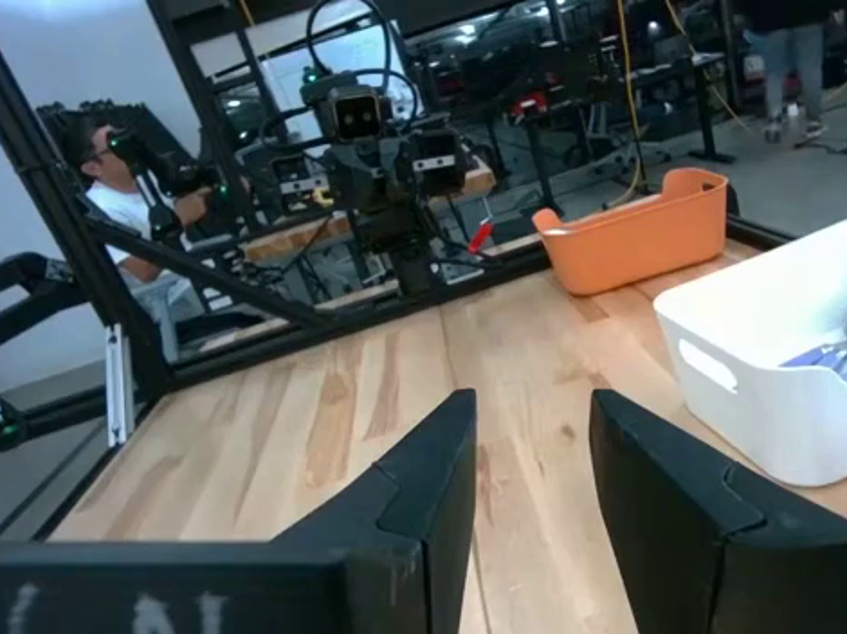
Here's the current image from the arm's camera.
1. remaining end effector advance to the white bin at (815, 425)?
15.5 cm
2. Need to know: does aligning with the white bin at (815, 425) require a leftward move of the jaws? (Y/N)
N
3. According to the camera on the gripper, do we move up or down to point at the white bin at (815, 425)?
down
